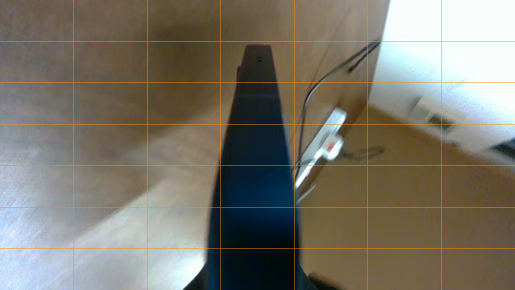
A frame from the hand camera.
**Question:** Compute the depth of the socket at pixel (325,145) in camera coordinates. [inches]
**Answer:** 23.3 in

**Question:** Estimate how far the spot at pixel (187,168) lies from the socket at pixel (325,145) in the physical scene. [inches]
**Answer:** 15.7 in

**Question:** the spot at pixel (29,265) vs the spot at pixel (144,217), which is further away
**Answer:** the spot at pixel (144,217)

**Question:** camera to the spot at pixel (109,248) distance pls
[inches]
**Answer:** 9.0 in

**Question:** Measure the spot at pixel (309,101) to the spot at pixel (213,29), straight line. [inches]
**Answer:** 10.9 in

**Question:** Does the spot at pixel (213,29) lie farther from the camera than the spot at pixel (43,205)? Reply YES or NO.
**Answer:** YES

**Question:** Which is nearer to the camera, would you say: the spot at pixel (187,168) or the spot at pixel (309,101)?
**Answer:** the spot at pixel (187,168)

